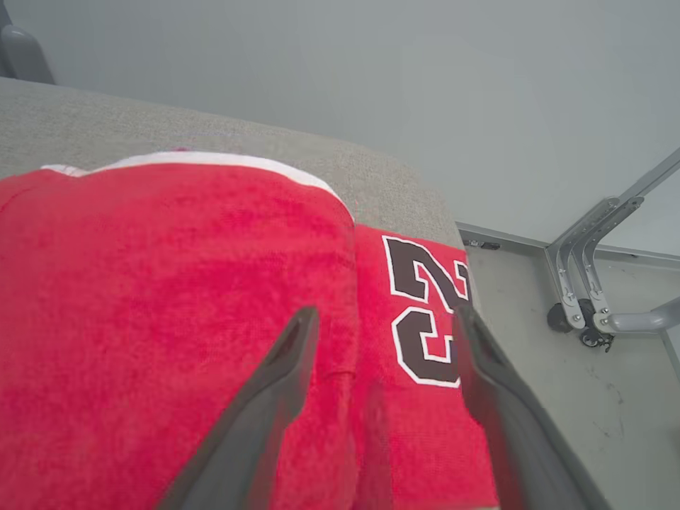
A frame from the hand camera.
[INFO] depth at the point at (460, 182): 67 cm
[INFO] depth at the garment located at (137, 319): 13 cm
[INFO] depth at the point at (100, 416): 11 cm
[INFO] depth at the point at (358, 38): 47 cm
[INFO] depth at the point at (354, 419): 15 cm
[INFO] depth at the point at (193, 267): 14 cm
[INFO] distance the point at (100, 416) to the garment located at (137, 319): 3 cm
[INFO] the point at (578, 333) depth value: 67 cm
